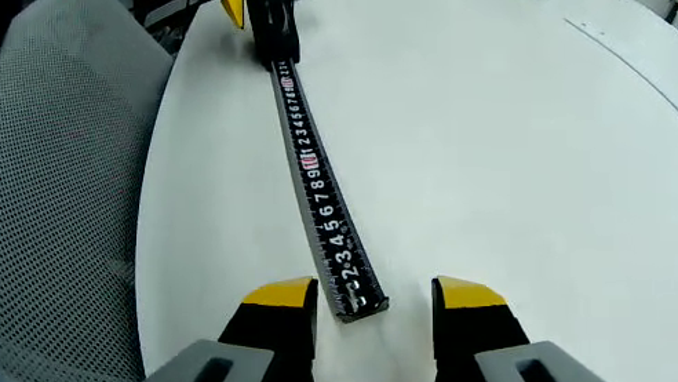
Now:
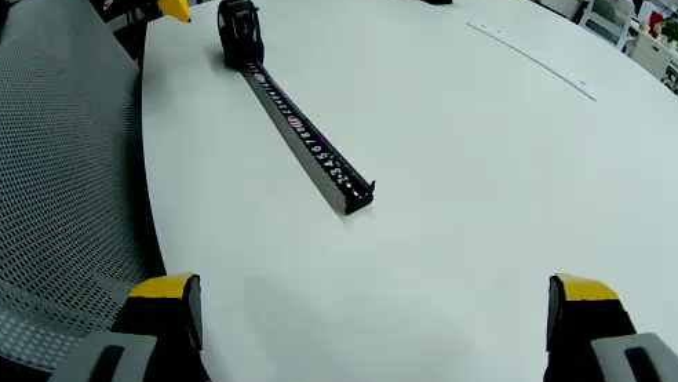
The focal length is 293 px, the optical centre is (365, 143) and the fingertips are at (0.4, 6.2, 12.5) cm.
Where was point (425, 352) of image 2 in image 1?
out of view
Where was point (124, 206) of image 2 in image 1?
[129, 230]
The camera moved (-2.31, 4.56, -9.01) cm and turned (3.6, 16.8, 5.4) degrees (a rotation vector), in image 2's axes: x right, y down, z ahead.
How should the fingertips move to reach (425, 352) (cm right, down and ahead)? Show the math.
Same point in image 1: out of view, so can't triangulate
Estimated depth ≈ 14.0 cm
Right of the camera ≈ 3.6 cm
Down from the camera ≈ 12.5 cm
Offset = (right, down, depth) − fingertips = (3.6, 12.5, 14.0) − (0.4, 6.2, 12.5) = (3.2, 6.3, 1.5) cm
Between the fingers? no
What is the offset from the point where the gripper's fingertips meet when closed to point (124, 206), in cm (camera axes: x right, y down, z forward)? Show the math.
Same point in image 1: (129, 230)
Lens distortion: too large to triangulate
Estimated depth ≈ 19.0 cm
Right of the camera ≈ -21.4 cm
Down from the camera ≈ 5.6 cm
Offset = (right, down, depth) − fingertips = (-21.4, 5.6, 19.0) − (0.4, 6.2, 12.5) = (-21.8, -0.6, 6.5) cm
Between the fingers? no
